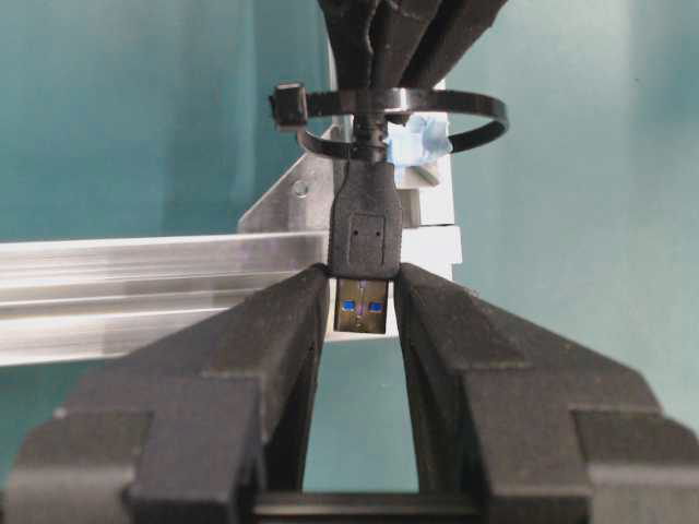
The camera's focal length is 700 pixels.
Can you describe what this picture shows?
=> A dark gripper with two jaws is around a black USB plug that hangs in front of a metal frame, with a black looped strap above it and a teal surface behind.
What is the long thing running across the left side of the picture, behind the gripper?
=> A silver metal bar
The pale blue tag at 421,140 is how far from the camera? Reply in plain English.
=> Maybe 18.2cm.
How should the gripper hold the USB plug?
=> Grip it gently by the sides of its black plastic body, keeping off the metal end.
